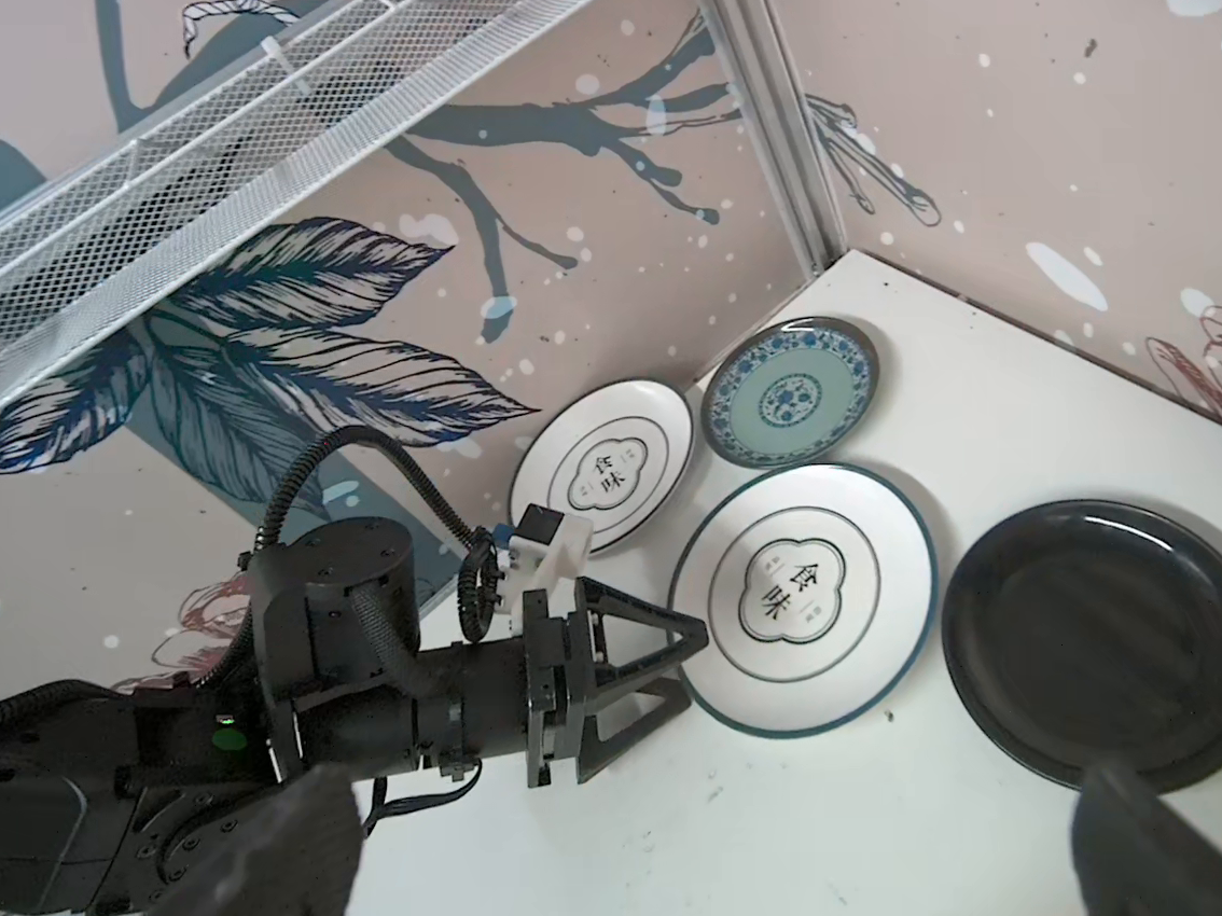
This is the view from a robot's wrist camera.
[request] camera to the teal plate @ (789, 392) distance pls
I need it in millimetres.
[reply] Somewhere near 601 mm.
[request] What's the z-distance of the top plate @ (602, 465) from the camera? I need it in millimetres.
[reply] Roughly 637 mm from the viewpoint.
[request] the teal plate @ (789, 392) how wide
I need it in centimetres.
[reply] 15.0 cm, roughly.
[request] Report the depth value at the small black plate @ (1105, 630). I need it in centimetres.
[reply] Approximately 38.7 cm.
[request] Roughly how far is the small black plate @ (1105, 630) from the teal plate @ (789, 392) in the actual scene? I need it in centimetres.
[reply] 28.5 cm
